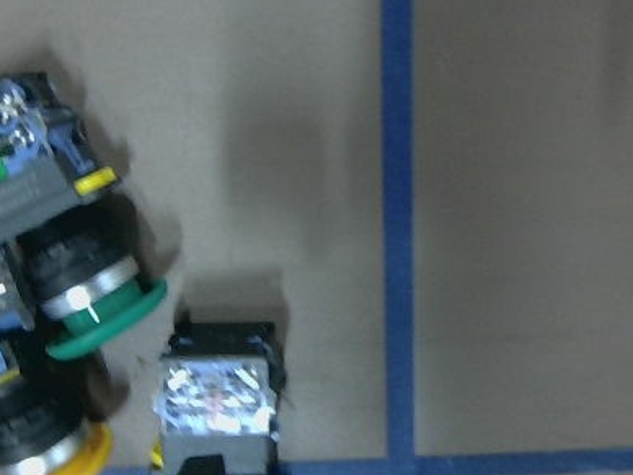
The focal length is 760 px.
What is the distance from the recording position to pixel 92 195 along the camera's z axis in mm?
219

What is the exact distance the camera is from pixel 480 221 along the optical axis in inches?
9.78

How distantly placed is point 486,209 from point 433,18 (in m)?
0.07

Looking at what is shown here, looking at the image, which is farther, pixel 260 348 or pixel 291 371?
pixel 291 371

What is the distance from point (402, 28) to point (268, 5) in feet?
0.14

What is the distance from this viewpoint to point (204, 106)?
0.784ft

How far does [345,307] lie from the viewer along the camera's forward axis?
25.8 centimetres

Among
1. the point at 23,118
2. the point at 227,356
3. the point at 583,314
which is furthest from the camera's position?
the point at 583,314

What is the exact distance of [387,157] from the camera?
24.3 centimetres

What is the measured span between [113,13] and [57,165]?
51mm

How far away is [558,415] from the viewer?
0.27 metres

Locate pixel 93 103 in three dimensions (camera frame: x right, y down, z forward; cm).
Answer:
(-6.8, -4.1, 23.9)

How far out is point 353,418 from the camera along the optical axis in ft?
0.89

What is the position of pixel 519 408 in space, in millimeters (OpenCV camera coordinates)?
(73, 61, 268)

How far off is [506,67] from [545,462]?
0.14 m

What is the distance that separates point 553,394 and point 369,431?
0.220 ft

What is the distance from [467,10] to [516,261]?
0.09 m

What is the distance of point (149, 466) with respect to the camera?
10.89 inches

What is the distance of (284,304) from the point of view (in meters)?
0.26

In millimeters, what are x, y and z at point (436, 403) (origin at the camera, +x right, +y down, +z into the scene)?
(42, 59, 268)

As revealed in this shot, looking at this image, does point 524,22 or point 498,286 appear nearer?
point 524,22

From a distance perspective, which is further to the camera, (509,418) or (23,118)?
(509,418)

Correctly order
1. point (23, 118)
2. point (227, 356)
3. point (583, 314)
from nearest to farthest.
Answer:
1. point (23, 118)
2. point (227, 356)
3. point (583, 314)
